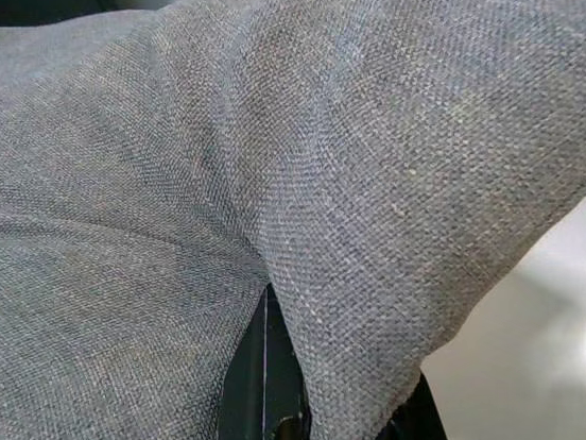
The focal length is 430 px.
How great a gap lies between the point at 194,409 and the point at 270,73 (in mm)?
67

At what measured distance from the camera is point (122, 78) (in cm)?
11.3

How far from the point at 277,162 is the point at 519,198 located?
40 millimetres

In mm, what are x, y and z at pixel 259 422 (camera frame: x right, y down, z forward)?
(-5, 30, 63)

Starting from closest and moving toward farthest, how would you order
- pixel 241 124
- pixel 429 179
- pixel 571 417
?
pixel 429 179 → pixel 241 124 → pixel 571 417

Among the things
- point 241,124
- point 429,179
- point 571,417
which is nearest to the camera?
point 429,179

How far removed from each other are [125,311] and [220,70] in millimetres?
58

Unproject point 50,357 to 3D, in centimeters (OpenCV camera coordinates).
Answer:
(-4.8, 2.7, 8.4)

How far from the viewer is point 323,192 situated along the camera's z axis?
6.7cm

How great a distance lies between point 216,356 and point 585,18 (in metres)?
0.085

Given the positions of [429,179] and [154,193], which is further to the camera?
[154,193]

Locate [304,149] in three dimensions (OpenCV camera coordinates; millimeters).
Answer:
(2, -12, 75)

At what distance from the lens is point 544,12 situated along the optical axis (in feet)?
0.218

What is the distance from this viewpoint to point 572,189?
0.207 feet

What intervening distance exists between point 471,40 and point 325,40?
2.6 centimetres

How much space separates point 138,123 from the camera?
4.25 inches

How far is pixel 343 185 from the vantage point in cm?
6.6

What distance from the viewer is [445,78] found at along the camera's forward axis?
0.066 metres

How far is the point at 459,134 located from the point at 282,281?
34mm

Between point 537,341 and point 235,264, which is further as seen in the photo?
point 537,341

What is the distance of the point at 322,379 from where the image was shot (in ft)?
0.203

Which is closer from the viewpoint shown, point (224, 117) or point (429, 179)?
point (429, 179)

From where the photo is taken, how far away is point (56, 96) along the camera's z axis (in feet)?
0.384
